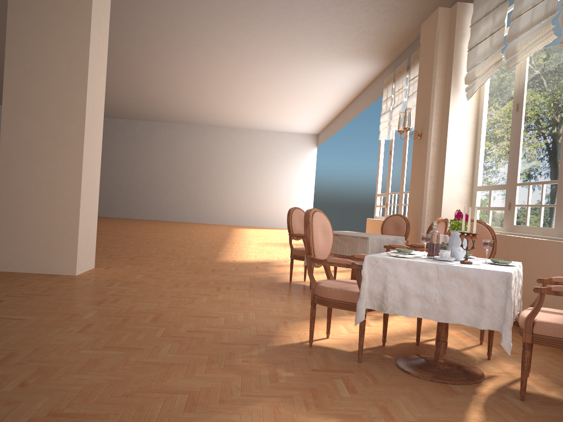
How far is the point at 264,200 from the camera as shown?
66.2 feet

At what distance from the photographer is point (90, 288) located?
4.74 m

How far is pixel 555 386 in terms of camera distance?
111 inches

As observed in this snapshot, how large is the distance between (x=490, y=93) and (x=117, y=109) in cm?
1476

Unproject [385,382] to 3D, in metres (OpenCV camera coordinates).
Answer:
(0.57, 0.91, 2.69)

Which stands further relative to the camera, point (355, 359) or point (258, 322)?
point (258, 322)

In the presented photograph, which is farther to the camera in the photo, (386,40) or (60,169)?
(386,40)

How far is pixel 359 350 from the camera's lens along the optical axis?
118 inches

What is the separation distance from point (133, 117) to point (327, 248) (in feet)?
57.1

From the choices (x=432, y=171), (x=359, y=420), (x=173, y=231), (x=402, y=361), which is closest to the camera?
(x=359, y=420)

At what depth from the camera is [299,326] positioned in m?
3.80

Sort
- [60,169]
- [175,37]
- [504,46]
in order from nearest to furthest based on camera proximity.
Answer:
1. [504,46]
2. [60,169]
3. [175,37]

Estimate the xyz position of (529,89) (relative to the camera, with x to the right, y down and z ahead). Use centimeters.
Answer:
(240, -124, 472)

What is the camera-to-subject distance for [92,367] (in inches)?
102

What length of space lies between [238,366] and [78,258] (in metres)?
3.40

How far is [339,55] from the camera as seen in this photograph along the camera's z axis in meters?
9.71

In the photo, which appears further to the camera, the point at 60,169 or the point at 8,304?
the point at 60,169

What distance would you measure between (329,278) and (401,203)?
520 centimetres

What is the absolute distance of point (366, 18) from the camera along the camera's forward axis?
7.75 meters

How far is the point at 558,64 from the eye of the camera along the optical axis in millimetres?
4294

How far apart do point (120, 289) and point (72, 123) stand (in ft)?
6.43

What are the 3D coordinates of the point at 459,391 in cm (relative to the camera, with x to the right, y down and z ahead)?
(96, 94, 262)

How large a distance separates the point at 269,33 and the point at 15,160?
5.08 m
